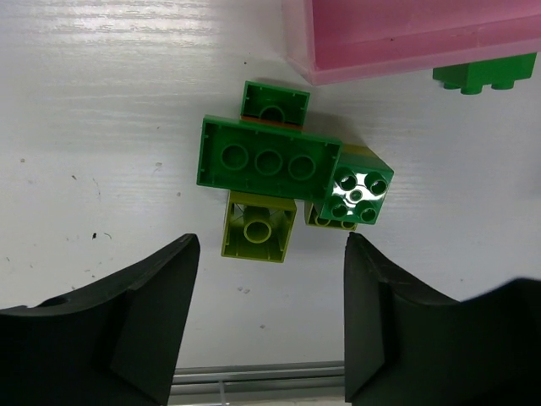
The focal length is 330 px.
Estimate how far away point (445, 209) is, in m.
0.22
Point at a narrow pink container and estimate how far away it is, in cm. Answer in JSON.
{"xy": [341, 40], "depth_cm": 16.7}
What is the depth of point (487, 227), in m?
0.23
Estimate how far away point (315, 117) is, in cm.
18.6
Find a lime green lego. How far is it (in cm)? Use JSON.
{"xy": [258, 224], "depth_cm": 16.4}
